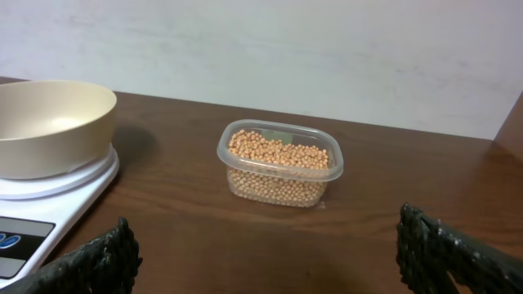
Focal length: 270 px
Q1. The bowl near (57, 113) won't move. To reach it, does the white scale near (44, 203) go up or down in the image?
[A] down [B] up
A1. [B] up

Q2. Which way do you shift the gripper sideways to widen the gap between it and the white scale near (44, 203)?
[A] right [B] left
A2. [A] right

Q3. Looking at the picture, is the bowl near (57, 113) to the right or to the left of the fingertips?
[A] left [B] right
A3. [A] left

